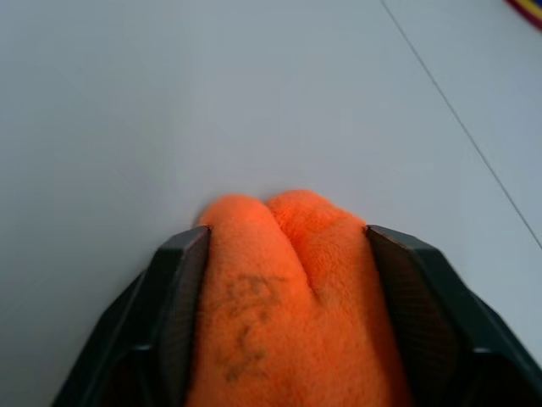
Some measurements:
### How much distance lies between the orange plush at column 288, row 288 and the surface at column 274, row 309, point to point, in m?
about 0.006 metres

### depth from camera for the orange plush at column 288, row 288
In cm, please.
about 7.7 centimetres

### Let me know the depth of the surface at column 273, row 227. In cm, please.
about 9.8 centimetres

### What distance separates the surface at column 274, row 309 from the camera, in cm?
about 7.3 centimetres

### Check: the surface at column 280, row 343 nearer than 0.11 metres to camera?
yes

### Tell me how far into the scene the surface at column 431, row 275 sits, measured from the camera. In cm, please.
about 6.6 centimetres

